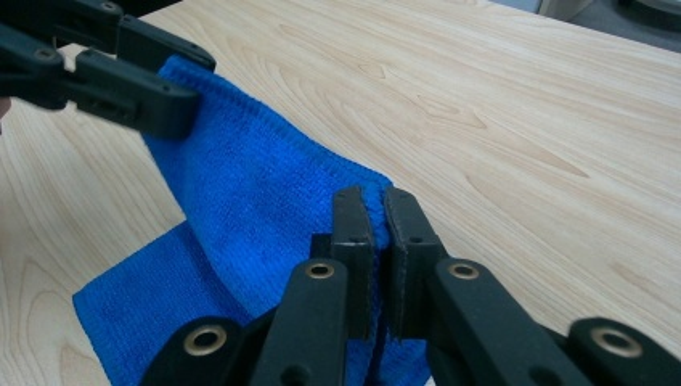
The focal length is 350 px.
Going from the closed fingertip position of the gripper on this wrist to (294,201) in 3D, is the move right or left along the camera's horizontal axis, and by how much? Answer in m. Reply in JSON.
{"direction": "left", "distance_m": 0.022}

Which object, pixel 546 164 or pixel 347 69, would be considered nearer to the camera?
pixel 546 164

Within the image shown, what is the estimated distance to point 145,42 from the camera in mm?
153

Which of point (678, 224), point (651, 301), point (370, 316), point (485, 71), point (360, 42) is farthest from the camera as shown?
point (360, 42)

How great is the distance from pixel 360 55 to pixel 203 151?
236 millimetres

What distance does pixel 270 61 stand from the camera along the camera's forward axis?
0.337 m

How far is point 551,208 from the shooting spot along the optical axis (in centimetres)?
20.8

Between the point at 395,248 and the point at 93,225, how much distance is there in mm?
227

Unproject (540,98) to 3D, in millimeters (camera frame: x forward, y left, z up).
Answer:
(273, -158, 74)

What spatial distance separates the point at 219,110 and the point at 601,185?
8.90 inches

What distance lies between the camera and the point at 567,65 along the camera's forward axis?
0.299m

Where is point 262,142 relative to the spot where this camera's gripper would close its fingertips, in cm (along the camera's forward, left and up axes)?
(0.7, 3.5, 2.4)

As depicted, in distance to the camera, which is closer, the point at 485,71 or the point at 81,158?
the point at 81,158

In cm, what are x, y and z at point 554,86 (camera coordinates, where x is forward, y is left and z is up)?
(28.1, -17.5, 8.6)

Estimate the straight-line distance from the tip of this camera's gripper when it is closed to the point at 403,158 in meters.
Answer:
0.138

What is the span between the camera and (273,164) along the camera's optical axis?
11.0 cm

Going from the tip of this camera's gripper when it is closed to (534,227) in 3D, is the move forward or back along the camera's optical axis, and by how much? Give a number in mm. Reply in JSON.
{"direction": "forward", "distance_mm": 88}

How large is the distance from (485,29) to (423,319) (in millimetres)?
354

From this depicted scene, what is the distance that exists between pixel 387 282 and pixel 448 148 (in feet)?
0.605

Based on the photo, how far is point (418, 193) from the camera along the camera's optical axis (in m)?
0.222

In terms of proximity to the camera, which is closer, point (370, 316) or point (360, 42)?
point (370, 316)

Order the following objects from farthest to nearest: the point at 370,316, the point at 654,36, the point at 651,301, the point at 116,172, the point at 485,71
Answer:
the point at 654,36
the point at 485,71
the point at 116,172
the point at 651,301
the point at 370,316

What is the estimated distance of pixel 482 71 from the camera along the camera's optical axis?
30.1cm

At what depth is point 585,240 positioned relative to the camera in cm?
19.3

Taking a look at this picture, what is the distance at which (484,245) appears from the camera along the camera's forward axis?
0.642 ft

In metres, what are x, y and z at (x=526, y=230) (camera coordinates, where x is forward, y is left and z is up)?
(0.199, -0.107, -0.022)

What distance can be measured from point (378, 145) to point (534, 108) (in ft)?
0.412
